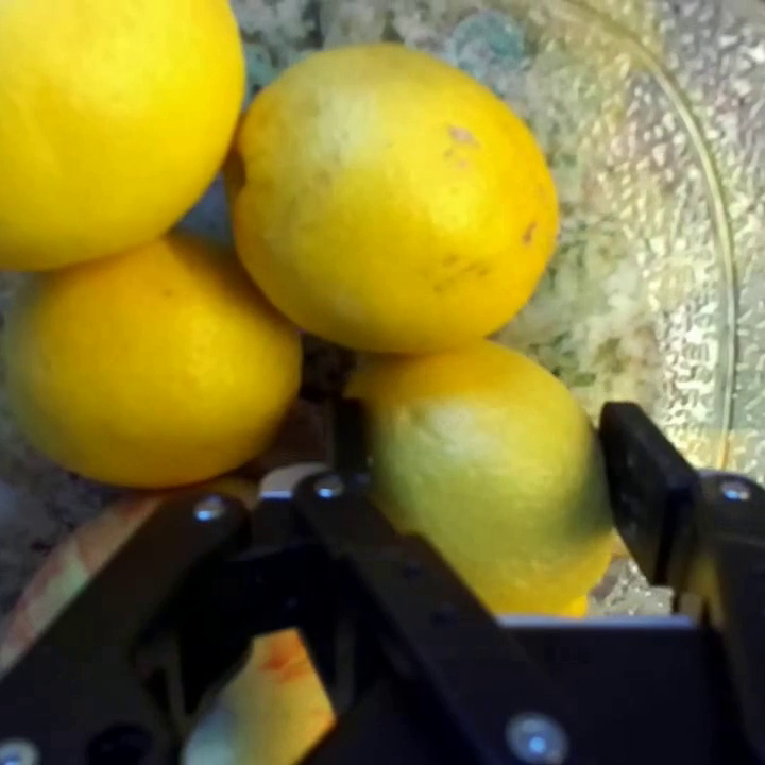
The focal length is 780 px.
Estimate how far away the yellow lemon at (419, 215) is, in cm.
14.1
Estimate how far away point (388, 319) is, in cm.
13.9
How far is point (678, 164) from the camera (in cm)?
17.4
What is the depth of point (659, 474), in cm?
13.6
